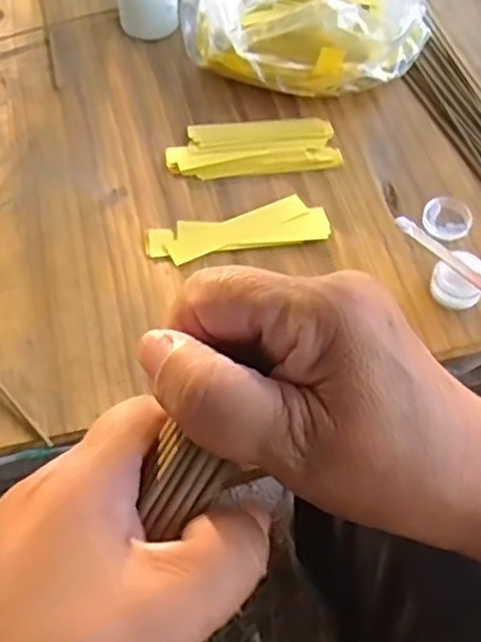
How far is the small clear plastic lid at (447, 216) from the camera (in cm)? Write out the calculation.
Edge pixels: (421, 220), (473, 219)
True span: about 4.1 cm
Span in the image = sqrt((473 - 421)^2 + (220 - 219)^2) = 52 px
Focal length: about 690 px
Distance from the camera = focal length * true span / span in the image = 690 * 4.1 / 52 = 54.4 cm
